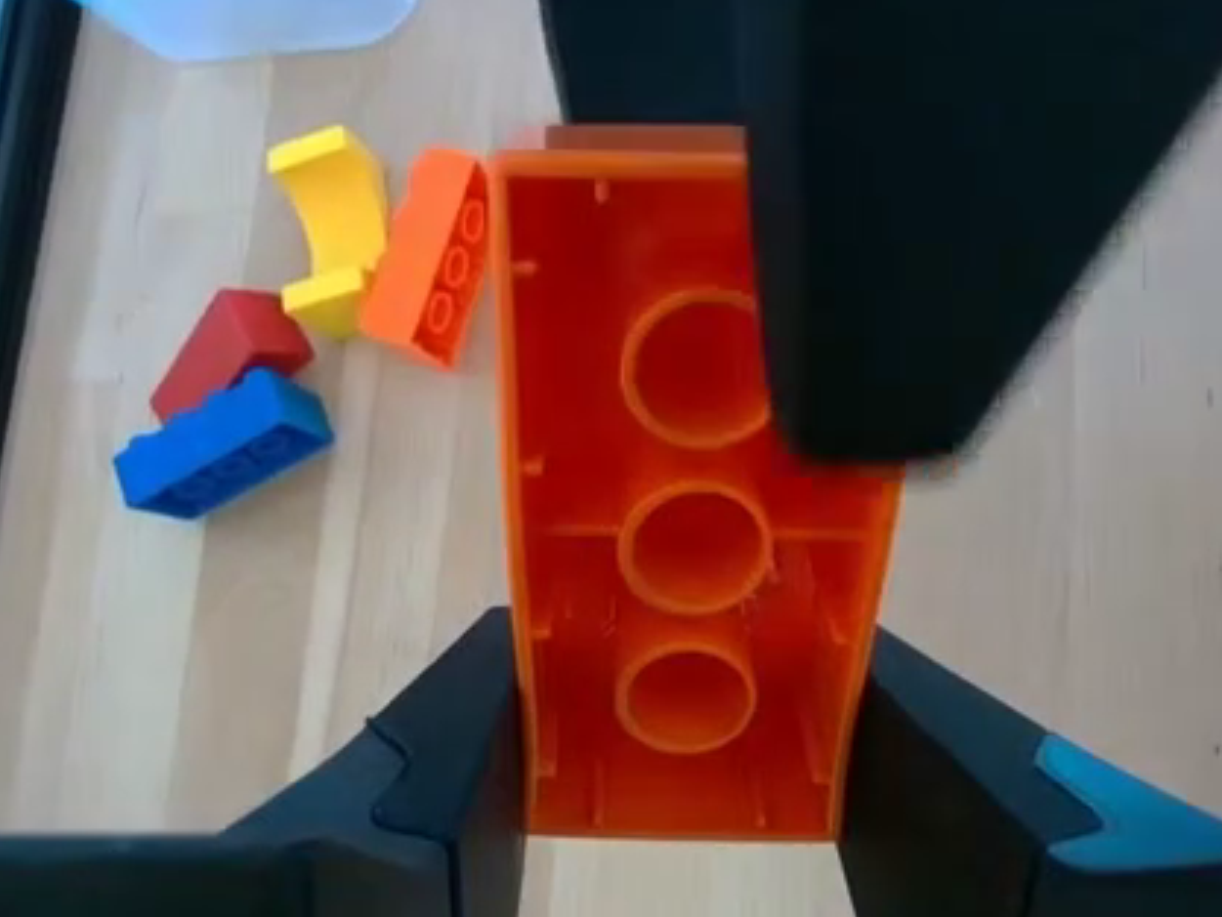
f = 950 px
Prompt: To get to the yellow block at column 326, row 168, what vertical direction in the photo does the blue block at column 256, row 429 need to move in?
Response: up

Prompt: So if the yellow block at column 326, row 168 were to go to where the red block at column 247, row 338 is, what's that move in the camera's left/right, up/down and forward/back?
Response: 27 mm to the left, 61 mm down, 2 mm back

Prompt: Is the measured width of the blue block at column 256, row 429 above 22 mm? (yes/no)
Response: yes

Prompt: Based on the photo, is the yellow block at column 326, row 168 too wide to grip with fingers that open to 10 mm? (yes/no)
Response: yes

Prompt: To reach the yellow block at column 326, row 168, which vertical direction in the picture must the orange block at column 417, row 309 travel?
Response: up

